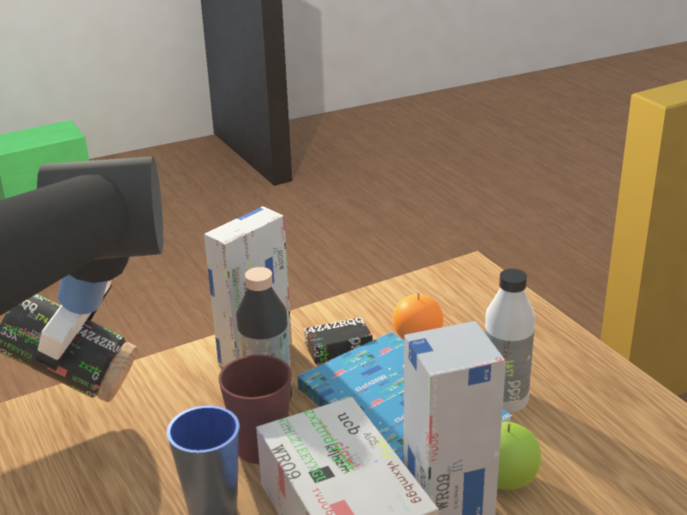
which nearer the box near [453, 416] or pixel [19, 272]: Pixel [19, 272]
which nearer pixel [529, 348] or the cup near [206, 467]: The cup near [206, 467]
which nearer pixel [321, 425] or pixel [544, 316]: Pixel [321, 425]
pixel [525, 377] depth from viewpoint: 115.4 centimeters
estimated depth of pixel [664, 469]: 108.3 centimeters
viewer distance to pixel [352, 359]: 123.6 centimeters
